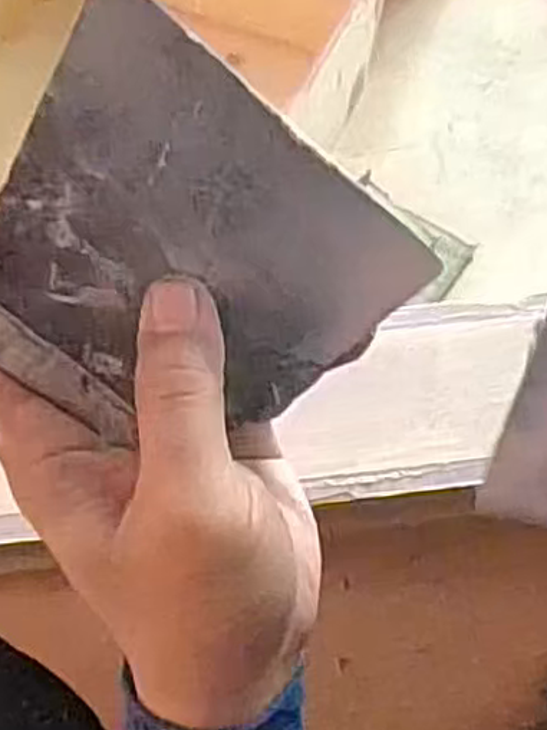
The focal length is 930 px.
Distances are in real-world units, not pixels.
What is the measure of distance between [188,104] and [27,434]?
0.325ft

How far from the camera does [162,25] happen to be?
0.231 metres

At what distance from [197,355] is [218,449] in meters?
0.025

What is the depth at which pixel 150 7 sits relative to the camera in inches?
9.01

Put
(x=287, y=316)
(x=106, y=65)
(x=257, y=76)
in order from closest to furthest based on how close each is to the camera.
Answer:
(x=106, y=65) → (x=287, y=316) → (x=257, y=76)

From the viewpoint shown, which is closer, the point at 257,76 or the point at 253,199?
the point at 253,199

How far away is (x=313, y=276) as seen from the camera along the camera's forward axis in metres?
0.253

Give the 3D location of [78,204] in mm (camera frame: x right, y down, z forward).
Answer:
(-52, -42, 245)

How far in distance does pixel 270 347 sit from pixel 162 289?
0.111 ft

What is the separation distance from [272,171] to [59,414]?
8.8 cm

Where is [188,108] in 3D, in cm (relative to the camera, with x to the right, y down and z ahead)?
(-2.2, -6.5, 23.7)

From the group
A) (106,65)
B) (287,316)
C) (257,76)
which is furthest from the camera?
(257,76)

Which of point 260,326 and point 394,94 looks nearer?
point 260,326

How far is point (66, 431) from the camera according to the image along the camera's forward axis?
0.844ft

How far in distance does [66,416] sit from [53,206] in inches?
2.27

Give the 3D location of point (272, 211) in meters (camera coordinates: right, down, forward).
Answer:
(-0.001, -0.040, 0.247)

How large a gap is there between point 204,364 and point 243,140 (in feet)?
0.192

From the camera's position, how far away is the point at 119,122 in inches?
9.39

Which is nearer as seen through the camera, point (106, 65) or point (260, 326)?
point (106, 65)

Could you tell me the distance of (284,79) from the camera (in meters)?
1.159

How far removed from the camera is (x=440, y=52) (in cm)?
121.8

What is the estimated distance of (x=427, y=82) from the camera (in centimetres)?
119.2

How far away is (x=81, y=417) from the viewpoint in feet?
0.847
